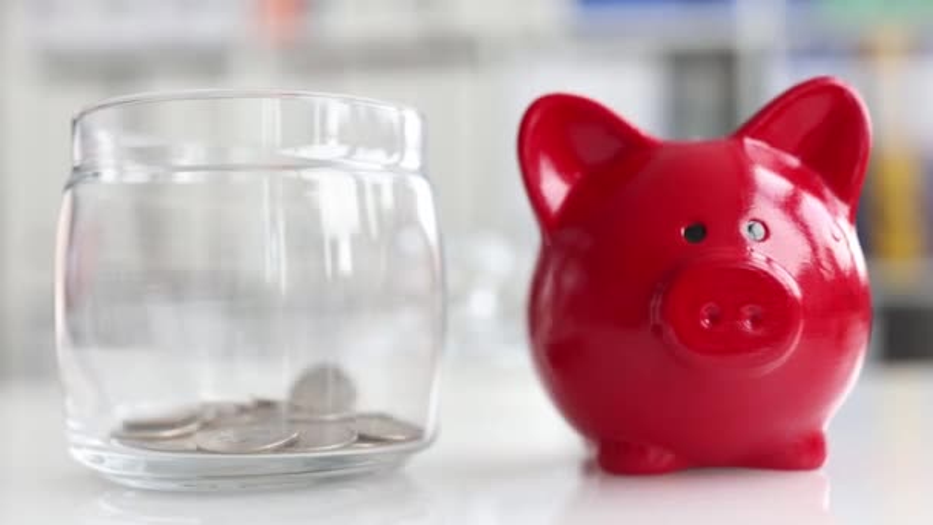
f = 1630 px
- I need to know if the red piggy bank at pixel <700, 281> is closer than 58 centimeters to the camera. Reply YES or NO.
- YES
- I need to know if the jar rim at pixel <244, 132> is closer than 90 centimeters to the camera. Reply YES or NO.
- YES
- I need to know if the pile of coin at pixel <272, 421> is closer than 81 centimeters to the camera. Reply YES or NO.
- YES
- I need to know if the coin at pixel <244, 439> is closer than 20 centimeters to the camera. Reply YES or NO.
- NO
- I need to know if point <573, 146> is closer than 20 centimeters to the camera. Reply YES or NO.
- NO
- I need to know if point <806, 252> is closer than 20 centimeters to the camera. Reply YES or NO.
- NO
